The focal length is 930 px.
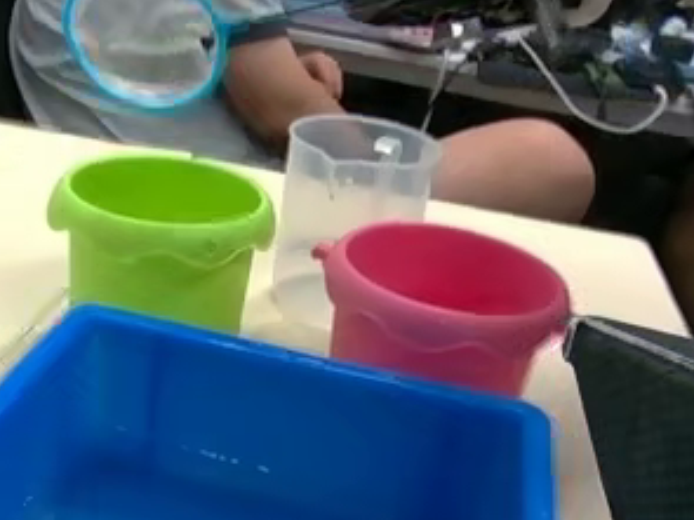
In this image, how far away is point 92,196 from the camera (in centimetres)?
51.0

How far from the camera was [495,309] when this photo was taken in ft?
1.632

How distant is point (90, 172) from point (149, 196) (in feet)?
0.139

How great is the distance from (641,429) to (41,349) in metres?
0.298

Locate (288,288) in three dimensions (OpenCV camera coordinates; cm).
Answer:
(-4.0, 1.8, 59.2)

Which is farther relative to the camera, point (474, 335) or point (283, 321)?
point (283, 321)

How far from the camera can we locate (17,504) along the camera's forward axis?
334 mm

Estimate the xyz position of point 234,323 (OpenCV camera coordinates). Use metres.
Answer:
(-0.063, 0.034, 0.498)

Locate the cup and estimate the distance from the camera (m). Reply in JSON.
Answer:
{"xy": [356, 201], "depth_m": 0.551}

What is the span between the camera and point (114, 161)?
1.741ft

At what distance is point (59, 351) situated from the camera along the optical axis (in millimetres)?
350

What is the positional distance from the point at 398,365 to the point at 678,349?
0.340 m

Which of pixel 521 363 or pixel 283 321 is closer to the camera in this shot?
pixel 521 363

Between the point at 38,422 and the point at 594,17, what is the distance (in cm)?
29.5

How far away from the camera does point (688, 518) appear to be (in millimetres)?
79

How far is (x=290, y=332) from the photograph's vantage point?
0.564 metres

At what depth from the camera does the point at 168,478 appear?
1.253ft
